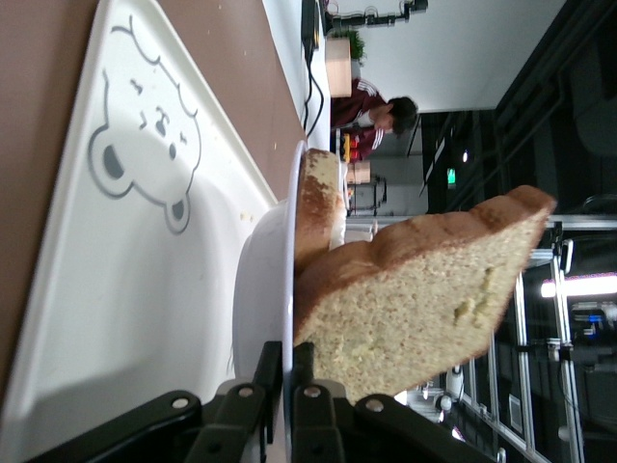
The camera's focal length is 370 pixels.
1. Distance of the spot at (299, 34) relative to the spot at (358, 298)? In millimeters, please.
807 millimeters
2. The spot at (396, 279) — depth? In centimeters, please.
15.7 centimeters
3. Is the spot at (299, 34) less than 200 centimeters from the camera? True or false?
true
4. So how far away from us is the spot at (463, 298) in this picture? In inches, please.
7.0 inches
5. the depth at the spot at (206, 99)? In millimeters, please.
287 millimeters
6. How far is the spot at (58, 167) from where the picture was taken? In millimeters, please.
156 millimeters
